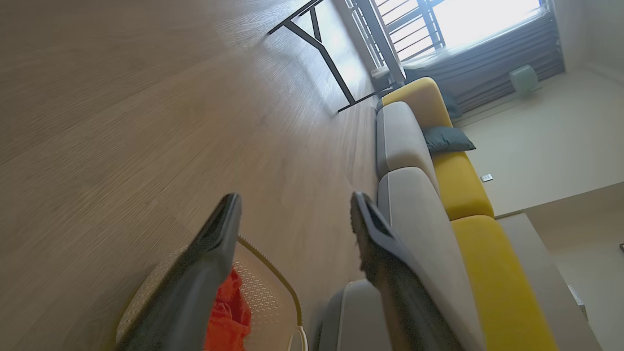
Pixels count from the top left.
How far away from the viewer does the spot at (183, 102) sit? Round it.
0.7 m
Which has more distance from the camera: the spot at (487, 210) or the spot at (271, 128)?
The spot at (487, 210)
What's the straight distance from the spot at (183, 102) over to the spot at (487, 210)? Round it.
2.1 m
